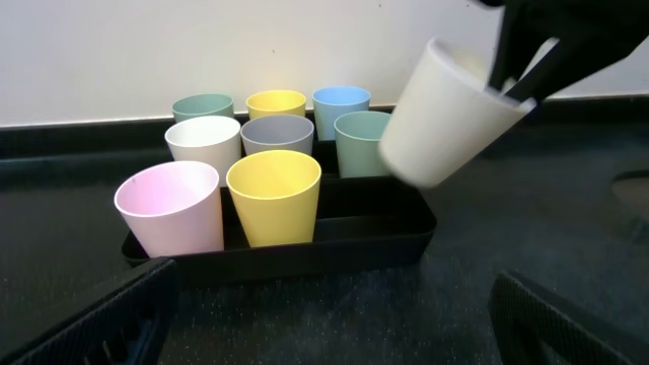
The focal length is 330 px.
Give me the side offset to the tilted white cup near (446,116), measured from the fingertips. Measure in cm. About 7.0 cm to the right.
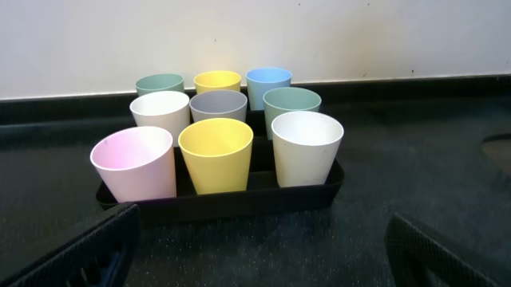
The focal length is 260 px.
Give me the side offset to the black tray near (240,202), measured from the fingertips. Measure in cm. About 1.9 cm to the left.
